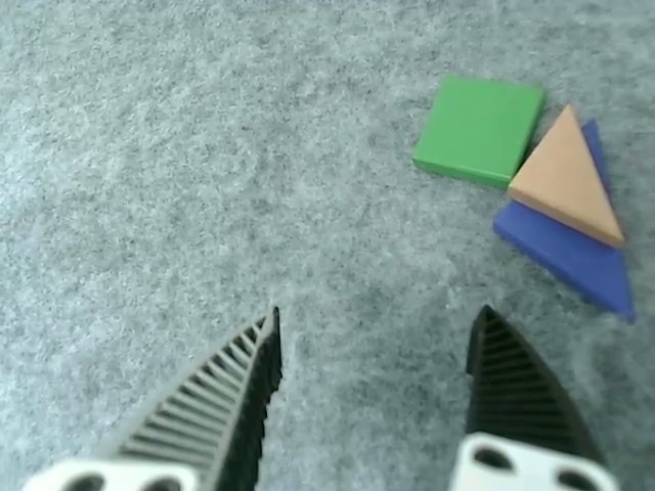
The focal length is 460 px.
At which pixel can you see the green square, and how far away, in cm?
(480, 129), 16.3 cm

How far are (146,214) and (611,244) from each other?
177 mm

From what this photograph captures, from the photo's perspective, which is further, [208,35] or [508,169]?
[208,35]

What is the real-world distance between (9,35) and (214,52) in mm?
154

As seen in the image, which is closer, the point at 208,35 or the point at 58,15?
the point at 208,35

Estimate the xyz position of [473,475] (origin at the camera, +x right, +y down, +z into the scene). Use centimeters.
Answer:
(2.2, 3.4, 6.9)

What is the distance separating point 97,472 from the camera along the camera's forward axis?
0.070 m

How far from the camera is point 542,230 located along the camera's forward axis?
0.146 metres

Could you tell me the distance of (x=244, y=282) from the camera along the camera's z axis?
0.585 ft

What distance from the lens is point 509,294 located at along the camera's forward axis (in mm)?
148

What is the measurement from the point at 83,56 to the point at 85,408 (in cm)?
18.6

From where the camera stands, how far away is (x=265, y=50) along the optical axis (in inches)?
8.50

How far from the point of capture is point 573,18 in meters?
0.177

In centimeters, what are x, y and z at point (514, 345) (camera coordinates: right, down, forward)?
(4.2, 2.2, 10.3)

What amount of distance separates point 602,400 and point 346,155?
118 mm

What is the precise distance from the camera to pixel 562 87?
0.169m

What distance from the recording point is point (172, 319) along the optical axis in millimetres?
183

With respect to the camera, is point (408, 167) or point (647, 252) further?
point (408, 167)
